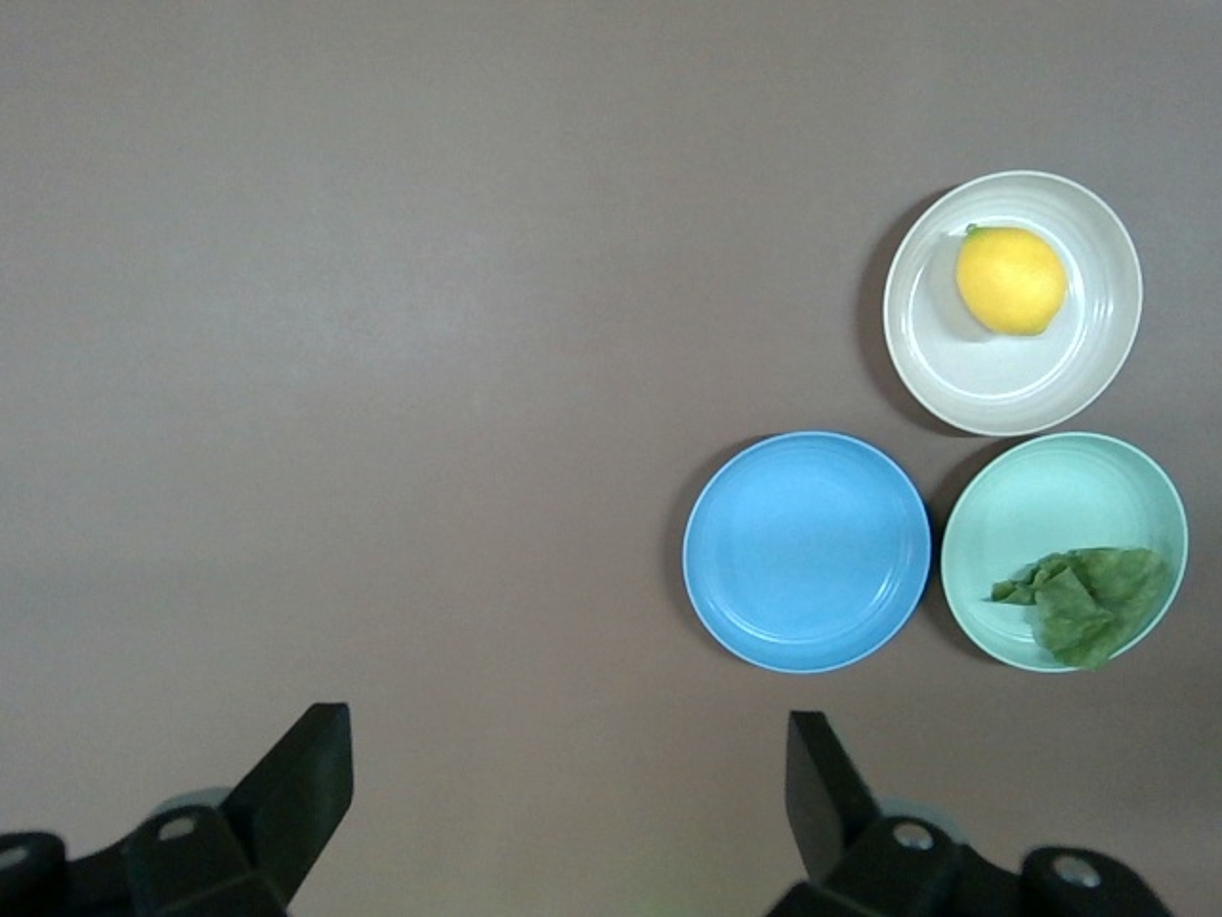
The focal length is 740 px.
Input: Which is safer from a crop that removes the top part of the photo, the lettuce or the lemon?
Output: The lettuce.
Input: To set a cup down right next to the lettuce, which side of the image should it go on, right or left?
Output: Right.
